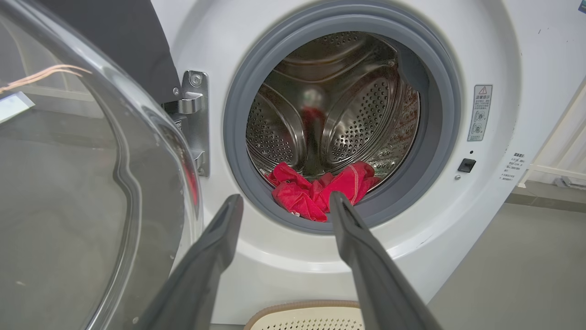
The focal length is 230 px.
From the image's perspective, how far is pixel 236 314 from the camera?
43.0 centimetres

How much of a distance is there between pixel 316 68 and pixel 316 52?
39 millimetres

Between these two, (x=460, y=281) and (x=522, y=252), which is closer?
(x=460, y=281)

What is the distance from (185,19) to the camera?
209mm

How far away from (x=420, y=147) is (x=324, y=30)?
0.747 feet

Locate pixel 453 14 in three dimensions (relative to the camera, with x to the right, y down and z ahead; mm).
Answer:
(176, -156, 234)

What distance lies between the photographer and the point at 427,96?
1.001ft

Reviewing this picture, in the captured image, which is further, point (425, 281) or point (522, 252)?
point (522, 252)

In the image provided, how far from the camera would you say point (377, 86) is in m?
0.573

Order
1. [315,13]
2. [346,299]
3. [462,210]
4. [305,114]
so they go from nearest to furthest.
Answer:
1. [315,13]
2. [462,210]
3. [346,299]
4. [305,114]

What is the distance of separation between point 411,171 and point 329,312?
0.304 m

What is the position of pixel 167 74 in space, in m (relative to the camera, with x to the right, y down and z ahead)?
(-0.108, -0.073, 0.193)

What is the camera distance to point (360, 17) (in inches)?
9.01

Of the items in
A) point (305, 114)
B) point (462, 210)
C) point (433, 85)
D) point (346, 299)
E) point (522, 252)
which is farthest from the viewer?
point (522, 252)

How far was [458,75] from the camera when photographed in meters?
0.266

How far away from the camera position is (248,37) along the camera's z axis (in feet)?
0.767

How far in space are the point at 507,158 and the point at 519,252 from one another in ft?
2.953

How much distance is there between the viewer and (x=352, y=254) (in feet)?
0.241

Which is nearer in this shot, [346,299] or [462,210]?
[462,210]

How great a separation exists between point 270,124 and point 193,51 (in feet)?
1.189

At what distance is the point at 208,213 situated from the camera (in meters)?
0.329

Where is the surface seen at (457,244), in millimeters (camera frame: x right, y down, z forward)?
(285, 149, 375)

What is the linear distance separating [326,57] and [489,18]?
317 mm
